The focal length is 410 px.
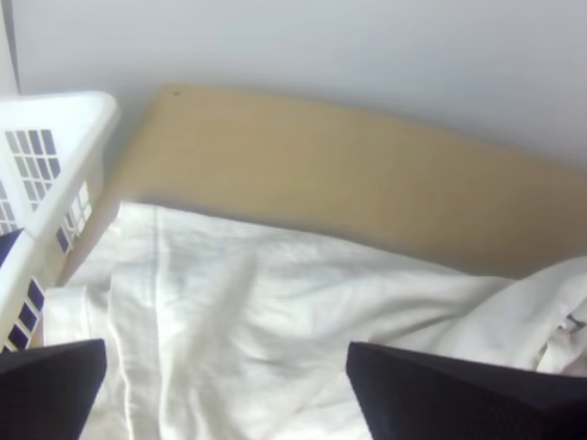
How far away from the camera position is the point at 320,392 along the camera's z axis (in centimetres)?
22.1

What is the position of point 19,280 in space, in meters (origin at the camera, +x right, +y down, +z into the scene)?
(-0.184, 0.039, 0.233)

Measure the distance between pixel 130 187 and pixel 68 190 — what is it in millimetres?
70

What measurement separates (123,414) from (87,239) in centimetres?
17.5

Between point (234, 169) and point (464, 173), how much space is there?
281 millimetres

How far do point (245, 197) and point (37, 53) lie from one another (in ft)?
2.10

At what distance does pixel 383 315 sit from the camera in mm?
274

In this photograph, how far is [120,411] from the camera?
0.18 m

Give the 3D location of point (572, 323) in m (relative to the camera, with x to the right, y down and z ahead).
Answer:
(0.200, 0.066, 0.235)

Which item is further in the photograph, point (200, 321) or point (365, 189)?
point (365, 189)

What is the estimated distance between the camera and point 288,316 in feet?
0.86

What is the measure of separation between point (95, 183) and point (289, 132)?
0.23 meters

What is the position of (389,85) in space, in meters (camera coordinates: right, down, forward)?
(0.179, -0.243, 0.711)

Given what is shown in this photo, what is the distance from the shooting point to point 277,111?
1.655 feet

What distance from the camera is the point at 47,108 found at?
1.344ft

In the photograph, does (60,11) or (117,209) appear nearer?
(117,209)

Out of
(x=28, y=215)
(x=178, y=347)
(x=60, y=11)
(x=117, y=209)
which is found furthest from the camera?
(x=60, y=11)

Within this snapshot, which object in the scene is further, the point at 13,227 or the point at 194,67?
the point at 194,67

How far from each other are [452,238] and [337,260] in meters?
0.14

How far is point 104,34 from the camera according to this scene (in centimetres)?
65.6

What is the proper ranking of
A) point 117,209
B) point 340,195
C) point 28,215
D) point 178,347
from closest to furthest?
point 178,347 → point 117,209 → point 340,195 → point 28,215

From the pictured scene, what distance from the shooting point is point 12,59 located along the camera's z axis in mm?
679

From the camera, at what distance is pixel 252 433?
19.0 centimetres
